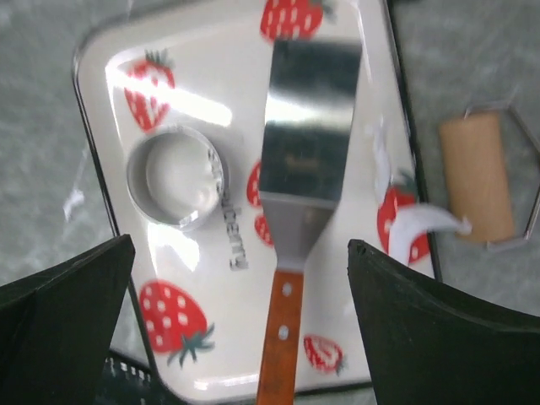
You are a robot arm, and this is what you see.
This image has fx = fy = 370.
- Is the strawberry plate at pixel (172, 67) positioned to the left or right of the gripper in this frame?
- In the photo, the strawberry plate at pixel (172, 67) is found to the left of the gripper.
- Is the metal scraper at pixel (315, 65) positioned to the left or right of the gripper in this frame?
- In the photo, the metal scraper at pixel (315, 65) is found to the right of the gripper.
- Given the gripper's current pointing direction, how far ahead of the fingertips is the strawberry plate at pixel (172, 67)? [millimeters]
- The approach-axis offset between the TCP and the strawberry plate at pixel (172, 67) is 209 millimeters.
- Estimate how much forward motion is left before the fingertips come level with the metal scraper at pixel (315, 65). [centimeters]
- In the gripper's forward direction, the gap from the tips to the metal scraper at pixel (315, 65) measures 19.9 centimeters.
